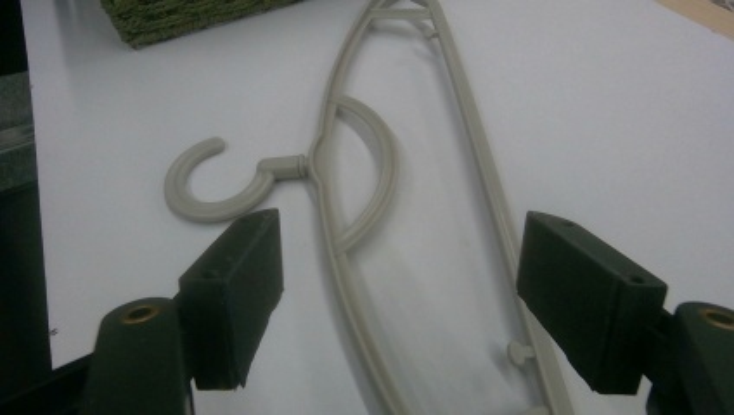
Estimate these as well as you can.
Would you say the point at x=573, y=194 or the point at x=707, y=369 is farther from the camera? -> The point at x=573, y=194
Judging from the image, how far is the point at x=495, y=365 from the point at x=610, y=298? -> About 11 centimeters
Any idea how far the point at x=573, y=194 is from the point at x=707, y=369? -> About 18 centimeters
Checking: how far is the point at x=418, y=206 from the point at x=549, y=265? -> About 12 centimeters
i need the depth for the point at x=418, y=206 -> About 21 centimeters
Along the viewing direction, how far away is the point at x=610, y=298? -> About 7 centimeters
